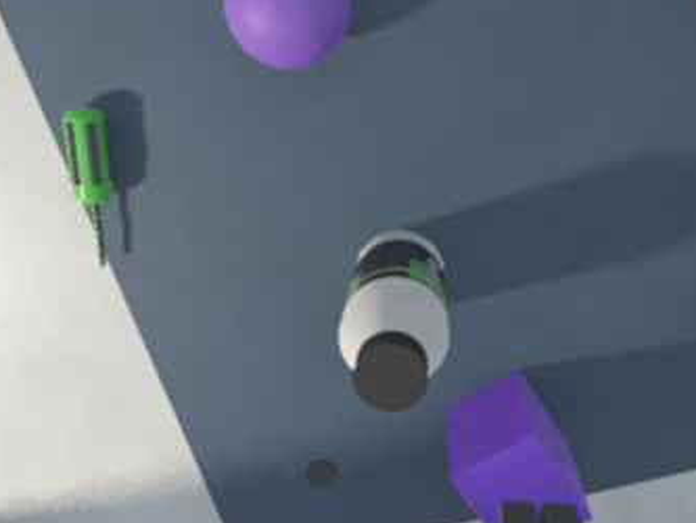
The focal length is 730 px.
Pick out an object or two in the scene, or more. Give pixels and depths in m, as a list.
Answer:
- screwdriver (88, 164): 0.377 m
- block (508, 452): 0.353 m
- bottle (396, 321): 0.299 m
- ball (287, 3): 0.306 m
- coin (320, 473): 0.445 m

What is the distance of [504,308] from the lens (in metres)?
0.401

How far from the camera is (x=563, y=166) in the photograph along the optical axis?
37.2cm

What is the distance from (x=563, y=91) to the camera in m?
0.360

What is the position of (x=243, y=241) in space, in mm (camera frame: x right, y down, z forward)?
(-56, -11, 404)

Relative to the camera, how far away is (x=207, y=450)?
450 mm

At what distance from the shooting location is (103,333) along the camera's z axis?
43.1 cm

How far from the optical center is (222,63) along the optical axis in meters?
0.373

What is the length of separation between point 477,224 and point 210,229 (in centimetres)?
14.5

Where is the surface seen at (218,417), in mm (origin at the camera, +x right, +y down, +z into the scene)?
(-75, 92, 442)

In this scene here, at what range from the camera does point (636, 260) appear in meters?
0.384

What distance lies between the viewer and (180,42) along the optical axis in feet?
1.220
